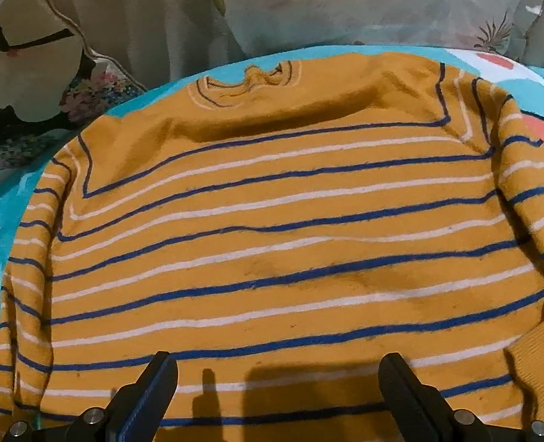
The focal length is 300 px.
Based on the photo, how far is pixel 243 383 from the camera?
14.4cm

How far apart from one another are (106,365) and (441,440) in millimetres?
201

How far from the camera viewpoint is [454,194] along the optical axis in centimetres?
18.2

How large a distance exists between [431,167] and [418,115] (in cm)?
6.3

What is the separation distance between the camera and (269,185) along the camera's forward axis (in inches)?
8.41

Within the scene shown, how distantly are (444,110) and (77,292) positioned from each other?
14.08 inches

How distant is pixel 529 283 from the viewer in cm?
13.4

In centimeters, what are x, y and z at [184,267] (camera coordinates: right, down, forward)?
(-5.8, 3.0, 19.0)

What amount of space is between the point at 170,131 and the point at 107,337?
0.18 m

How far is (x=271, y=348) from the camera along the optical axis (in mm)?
151

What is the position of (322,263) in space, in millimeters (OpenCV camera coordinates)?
(30, 25, 171)

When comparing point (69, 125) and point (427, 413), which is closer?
point (427, 413)

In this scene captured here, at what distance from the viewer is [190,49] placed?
369 millimetres

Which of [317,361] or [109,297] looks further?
[109,297]

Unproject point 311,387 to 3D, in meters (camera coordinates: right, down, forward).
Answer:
(0.021, 0.087, 0.136)

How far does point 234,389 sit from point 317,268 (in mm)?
85

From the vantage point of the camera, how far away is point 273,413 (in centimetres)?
13.2

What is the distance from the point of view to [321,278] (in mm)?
168

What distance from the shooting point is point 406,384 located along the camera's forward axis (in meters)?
0.08

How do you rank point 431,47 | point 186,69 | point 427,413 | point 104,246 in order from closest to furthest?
point 427,413
point 104,246
point 431,47
point 186,69

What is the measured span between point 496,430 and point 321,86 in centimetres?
26.8

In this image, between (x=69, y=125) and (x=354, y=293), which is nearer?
(x=354, y=293)

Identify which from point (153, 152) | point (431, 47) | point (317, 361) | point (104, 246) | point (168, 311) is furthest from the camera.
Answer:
point (431, 47)
